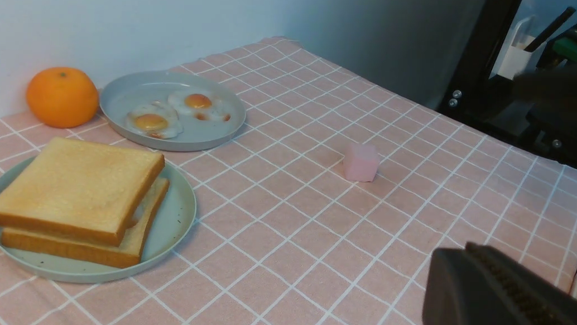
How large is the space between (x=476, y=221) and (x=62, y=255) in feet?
1.651

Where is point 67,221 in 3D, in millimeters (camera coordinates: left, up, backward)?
(194, -52, -437)

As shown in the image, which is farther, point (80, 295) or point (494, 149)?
point (494, 149)

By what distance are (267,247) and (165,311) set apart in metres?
0.146

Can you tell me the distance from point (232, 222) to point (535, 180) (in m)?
0.478

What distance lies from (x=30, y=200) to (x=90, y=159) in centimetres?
8.4

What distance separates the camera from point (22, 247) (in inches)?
17.69

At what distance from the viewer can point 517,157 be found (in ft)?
2.730

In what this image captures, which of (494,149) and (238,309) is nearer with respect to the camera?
(238,309)

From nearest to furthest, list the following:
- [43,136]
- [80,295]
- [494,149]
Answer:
[80,295]
[43,136]
[494,149]

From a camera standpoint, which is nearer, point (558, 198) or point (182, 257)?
point (182, 257)

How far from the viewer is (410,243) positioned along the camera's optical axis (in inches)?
24.64

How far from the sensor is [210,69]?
849 millimetres

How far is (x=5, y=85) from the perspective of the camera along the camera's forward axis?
58.5 cm

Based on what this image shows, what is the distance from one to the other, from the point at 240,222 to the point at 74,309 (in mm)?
210

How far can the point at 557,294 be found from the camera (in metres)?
0.094

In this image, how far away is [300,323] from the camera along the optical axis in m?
0.478

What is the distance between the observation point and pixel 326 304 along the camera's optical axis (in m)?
0.509

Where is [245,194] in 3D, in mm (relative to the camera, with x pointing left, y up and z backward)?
(54, -40, -630)

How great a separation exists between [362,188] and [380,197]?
0.027m

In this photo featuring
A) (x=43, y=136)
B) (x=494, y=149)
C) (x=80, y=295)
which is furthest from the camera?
(x=494, y=149)

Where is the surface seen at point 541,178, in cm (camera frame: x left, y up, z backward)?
(-38.2, -2.5, -78.3)

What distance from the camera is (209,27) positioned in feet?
2.662
